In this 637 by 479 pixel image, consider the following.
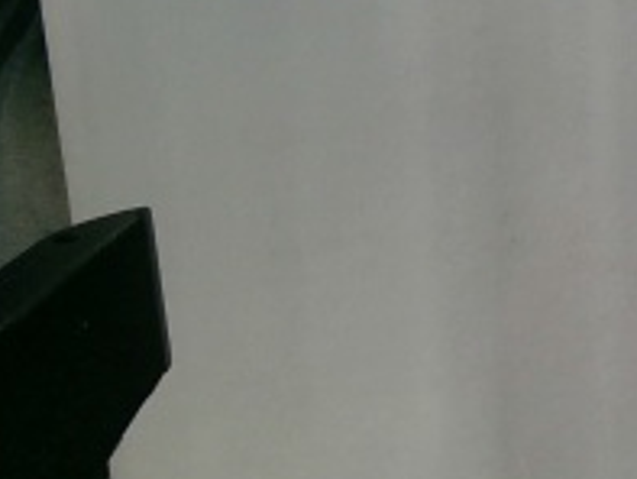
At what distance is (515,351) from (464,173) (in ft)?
0.192

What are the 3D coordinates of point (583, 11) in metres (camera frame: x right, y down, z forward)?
(0.079, -0.068, 0.196)

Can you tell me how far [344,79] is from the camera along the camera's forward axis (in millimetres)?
215

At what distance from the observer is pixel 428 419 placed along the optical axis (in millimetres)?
227

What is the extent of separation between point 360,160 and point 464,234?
4.0 centimetres

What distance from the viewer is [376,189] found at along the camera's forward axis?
0.219 metres

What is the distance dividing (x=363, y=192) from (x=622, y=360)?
97 mm

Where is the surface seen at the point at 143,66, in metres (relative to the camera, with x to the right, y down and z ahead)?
(-0.053, -0.055, 0.229)

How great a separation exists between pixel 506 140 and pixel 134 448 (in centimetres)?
15.8

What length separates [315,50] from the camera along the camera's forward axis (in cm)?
21.6

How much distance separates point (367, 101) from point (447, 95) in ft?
0.082

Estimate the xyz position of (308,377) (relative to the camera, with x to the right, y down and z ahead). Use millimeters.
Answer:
(-2, 44, 233)

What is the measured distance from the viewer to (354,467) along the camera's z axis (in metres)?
0.235

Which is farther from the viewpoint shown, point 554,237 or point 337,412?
point 337,412

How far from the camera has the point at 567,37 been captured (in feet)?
0.650

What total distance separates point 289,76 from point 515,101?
70 mm

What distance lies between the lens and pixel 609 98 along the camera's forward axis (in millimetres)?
198

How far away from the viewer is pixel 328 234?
0.224 meters

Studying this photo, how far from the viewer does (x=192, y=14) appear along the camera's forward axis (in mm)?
223

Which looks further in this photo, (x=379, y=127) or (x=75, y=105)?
(x=75, y=105)
